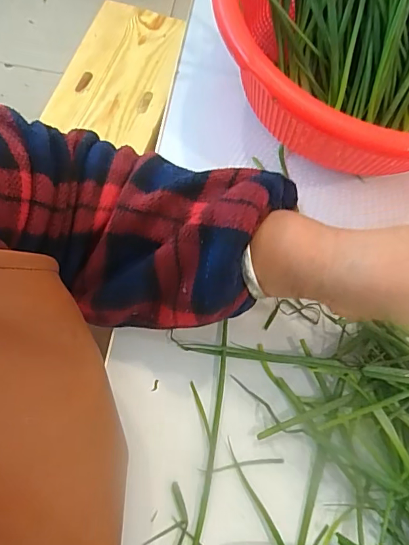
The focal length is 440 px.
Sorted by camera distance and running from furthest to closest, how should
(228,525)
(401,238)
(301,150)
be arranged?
(301,150) > (228,525) > (401,238)

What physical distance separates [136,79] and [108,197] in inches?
20.81

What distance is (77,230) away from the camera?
30.4cm

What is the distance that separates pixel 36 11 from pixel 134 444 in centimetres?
146.9

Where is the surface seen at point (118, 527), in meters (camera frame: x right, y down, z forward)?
(-0.055, 0.156, 0.273)

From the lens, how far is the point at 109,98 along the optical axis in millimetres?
752

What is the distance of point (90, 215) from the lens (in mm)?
307

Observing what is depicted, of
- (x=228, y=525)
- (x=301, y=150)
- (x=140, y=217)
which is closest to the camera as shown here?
(x=140, y=217)

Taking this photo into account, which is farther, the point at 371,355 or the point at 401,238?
the point at 371,355

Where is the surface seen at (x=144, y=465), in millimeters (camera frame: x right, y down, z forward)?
(-48, 143, 333)

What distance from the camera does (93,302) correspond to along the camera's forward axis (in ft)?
1.05

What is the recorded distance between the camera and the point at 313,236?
0.27 m

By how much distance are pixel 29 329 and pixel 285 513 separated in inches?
9.24

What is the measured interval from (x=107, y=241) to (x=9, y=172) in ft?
0.25

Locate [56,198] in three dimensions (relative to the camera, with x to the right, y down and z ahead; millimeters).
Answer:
(-107, -53, 308)

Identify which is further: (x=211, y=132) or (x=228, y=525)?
(x=211, y=132)

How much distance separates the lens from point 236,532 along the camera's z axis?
325mm

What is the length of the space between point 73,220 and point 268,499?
0.809 feet

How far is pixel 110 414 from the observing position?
0.28 meters

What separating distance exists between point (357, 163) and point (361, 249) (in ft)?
0.47

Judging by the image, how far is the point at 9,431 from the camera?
209 millimetres

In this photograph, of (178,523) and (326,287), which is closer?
(326,287)

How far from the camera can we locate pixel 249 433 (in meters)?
0.34
